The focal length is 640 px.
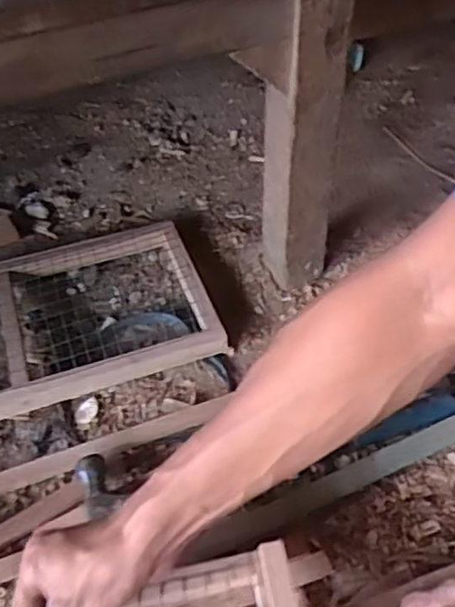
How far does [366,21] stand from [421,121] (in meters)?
0.161

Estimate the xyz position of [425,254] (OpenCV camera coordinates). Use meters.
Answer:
(0.106, -0.026, 0.341)

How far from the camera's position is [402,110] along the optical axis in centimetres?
92.8

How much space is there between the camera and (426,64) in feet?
3.205

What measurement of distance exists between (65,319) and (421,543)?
384 mm

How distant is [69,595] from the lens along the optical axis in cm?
38.9

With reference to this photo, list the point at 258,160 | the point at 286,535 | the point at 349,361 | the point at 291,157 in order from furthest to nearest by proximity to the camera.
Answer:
1. the point at 258,160
2. the point at 291,157
3. the point at 286,535
4. the point at 349,361

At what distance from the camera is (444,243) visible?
0.332m

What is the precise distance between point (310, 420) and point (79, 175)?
0.607 m

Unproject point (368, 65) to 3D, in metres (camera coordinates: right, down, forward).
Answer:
(0.225, -0.379, 1.000)

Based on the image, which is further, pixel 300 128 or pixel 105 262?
pixel 105 262

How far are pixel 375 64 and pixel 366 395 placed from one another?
786 millimetres

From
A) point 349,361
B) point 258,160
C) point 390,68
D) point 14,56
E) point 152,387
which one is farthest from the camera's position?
point 390,68

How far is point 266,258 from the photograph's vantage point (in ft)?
2.330

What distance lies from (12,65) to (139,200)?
42.1cm

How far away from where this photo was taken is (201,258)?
0.747 meters

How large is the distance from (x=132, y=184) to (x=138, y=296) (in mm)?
198

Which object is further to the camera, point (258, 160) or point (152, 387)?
point (258, 160)

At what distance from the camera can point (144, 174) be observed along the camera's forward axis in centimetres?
86.0

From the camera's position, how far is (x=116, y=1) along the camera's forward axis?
0.407 metres

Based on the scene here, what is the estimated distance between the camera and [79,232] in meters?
0.794

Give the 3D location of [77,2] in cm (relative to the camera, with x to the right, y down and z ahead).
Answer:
(-9.4, -18.9, 39.4)

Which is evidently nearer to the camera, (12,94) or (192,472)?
(192,472)
